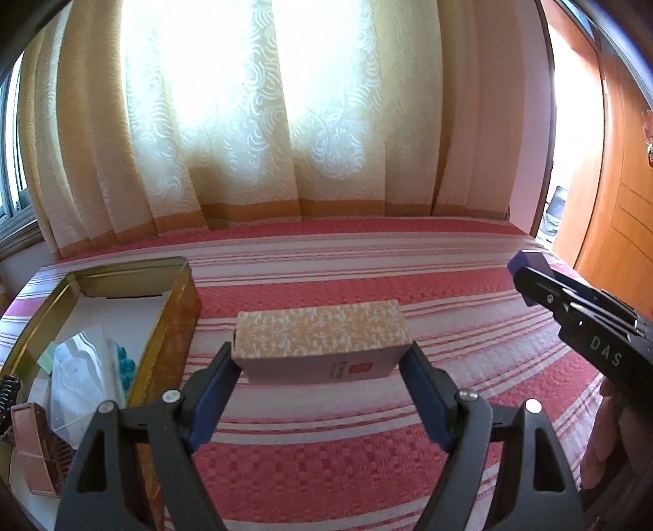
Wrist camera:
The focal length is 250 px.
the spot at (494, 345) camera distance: 0.190 metres
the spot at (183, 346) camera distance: 0.177 metres
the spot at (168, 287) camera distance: 0.230 metres
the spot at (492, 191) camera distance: 0.436 metres
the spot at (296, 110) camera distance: 0.317 metres
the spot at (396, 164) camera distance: 0.389 metres
